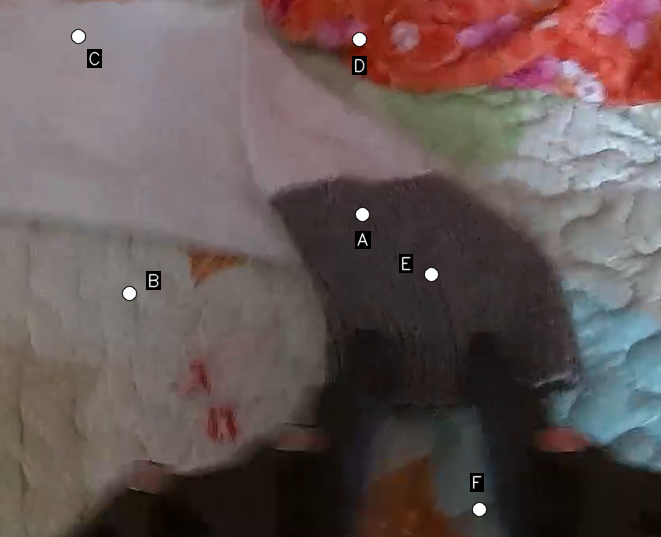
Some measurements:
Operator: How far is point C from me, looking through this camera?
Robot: Looks like 211 millimetres.
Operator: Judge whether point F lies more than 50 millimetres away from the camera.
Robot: yes
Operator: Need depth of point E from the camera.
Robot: Estimated at 134 millimetres.
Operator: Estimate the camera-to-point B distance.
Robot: Estimated at 147 millimetres.
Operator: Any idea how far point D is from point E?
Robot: approx 107 millimetres
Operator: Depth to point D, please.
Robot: I'd say 182 millimetres.
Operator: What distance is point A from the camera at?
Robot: The camera is 147 millimetres from point A.
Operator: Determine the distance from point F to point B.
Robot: Around 119 millimetres, point to point.
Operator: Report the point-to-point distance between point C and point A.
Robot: About 188 millimetres.
